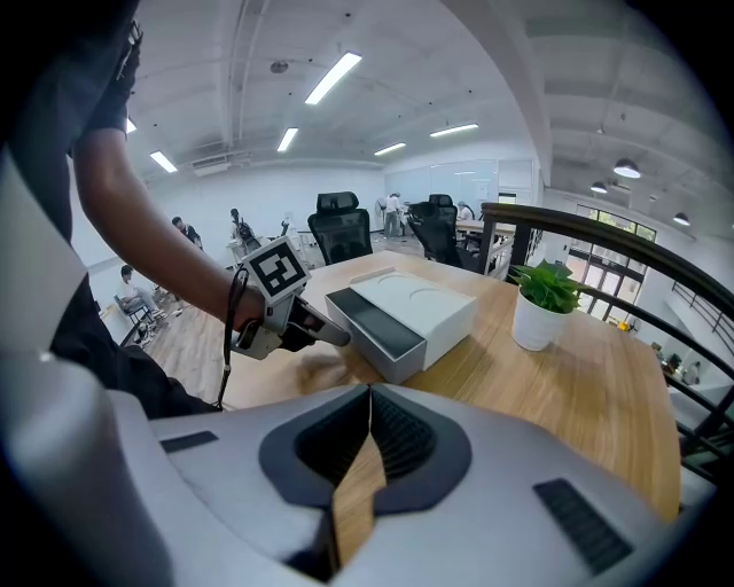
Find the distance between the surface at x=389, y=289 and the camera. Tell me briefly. 14.7 in or so.
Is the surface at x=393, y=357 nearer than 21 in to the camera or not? Yes.
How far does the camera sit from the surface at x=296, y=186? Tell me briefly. 177.3 in, roughly.
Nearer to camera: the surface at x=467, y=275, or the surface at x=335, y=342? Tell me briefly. The surface at x=335, y=342 is the nearer one.
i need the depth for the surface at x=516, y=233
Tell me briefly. Maybe 21.9 in.
